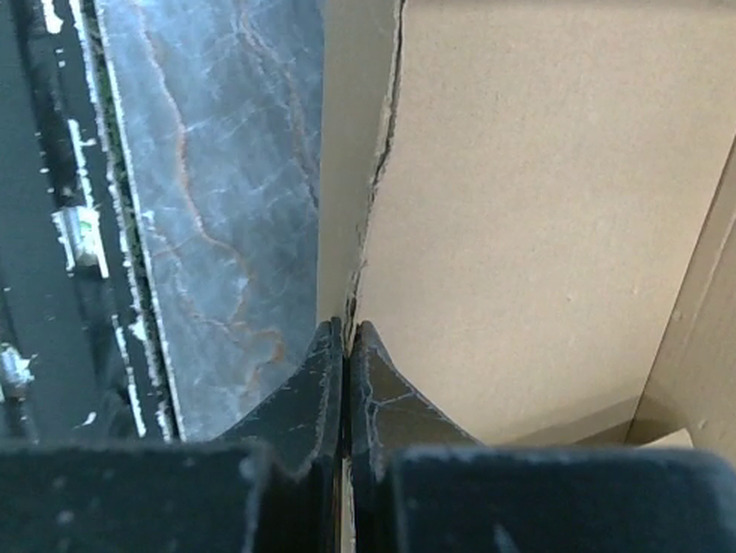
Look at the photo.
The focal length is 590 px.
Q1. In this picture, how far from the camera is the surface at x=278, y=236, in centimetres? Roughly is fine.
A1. around 21 centimetres

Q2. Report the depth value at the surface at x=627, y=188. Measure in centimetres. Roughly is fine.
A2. around 23 centimetres

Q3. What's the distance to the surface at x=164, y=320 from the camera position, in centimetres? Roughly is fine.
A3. around 20 centimetres

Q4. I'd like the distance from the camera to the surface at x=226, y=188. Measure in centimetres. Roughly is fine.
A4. around 20 centimetres

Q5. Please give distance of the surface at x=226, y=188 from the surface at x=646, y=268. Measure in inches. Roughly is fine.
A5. around 7 inches

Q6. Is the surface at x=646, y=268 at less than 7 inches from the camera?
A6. no

